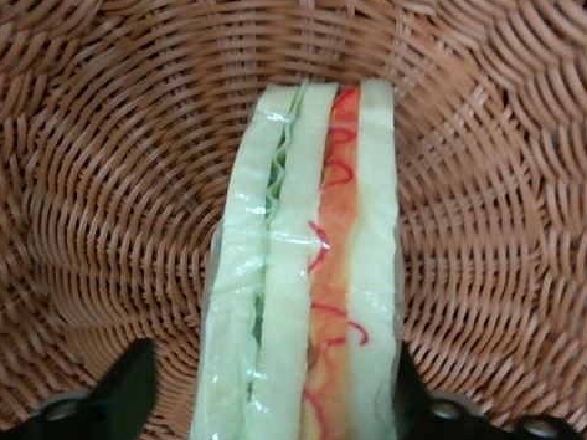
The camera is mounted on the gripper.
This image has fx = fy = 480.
The depth of the sandwich @ (x=303, y=305) is 12 cm.
Lining my fingers up with the sandwich @ (x=303, y=305) takes a sideways move of 1 cm to the right.
